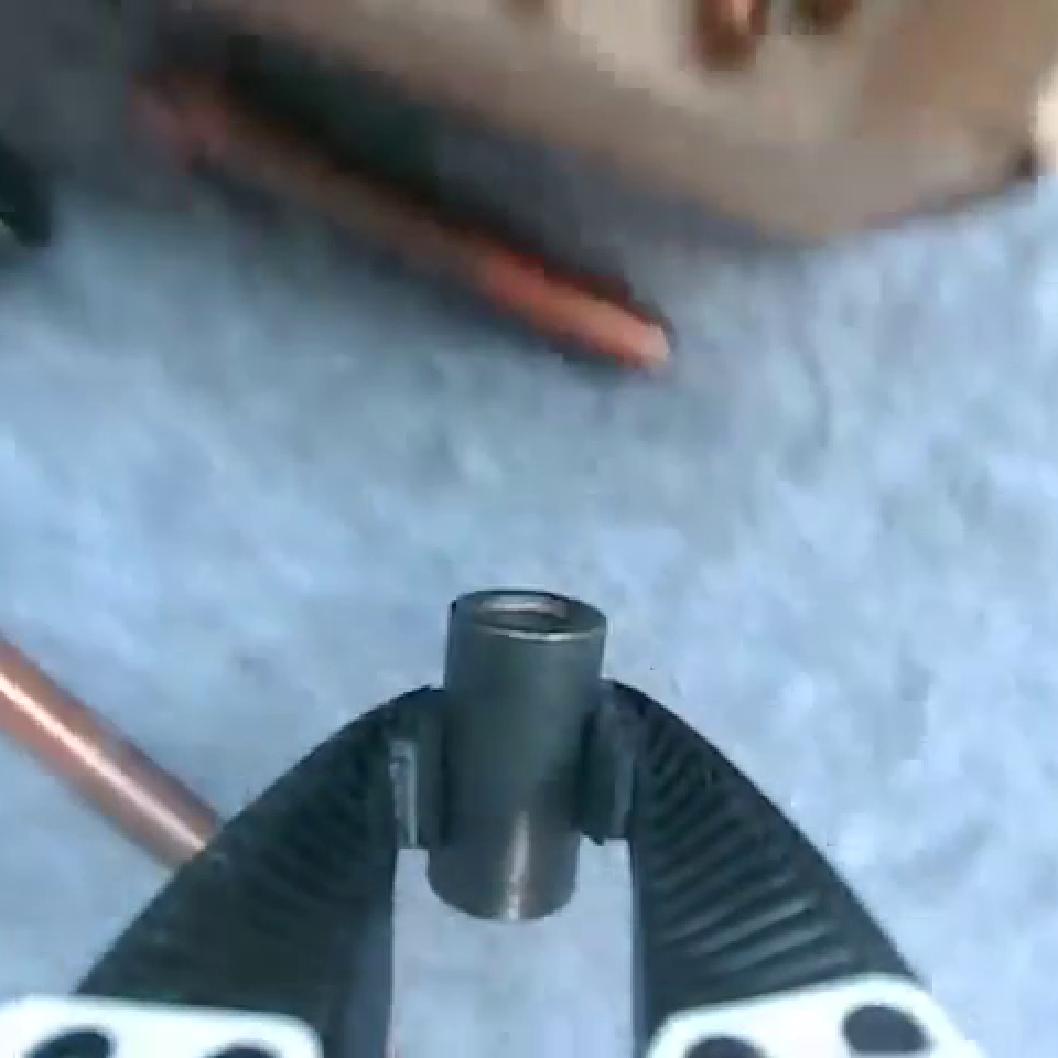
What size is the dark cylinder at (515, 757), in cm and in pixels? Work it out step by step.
Actual size ≈ 3.7 cm
Endpoints: (501, 917), (531, 592)
Size in pixels = sqrt((531 - 501)^2 + (917 - 592)^2) = 326 px
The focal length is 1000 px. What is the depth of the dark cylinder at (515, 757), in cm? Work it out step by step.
Depth = focal length * actual size / size in pixels = 1000 * 3.7 / 326 = 11.3 cm
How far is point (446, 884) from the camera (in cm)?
11.6
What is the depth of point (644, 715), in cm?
11.8
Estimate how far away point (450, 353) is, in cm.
14.0
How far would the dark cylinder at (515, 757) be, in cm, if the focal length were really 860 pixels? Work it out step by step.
Depth = focal length * actual size / size in pixels = 860 * 3.7 / 326 = 9.8 cm
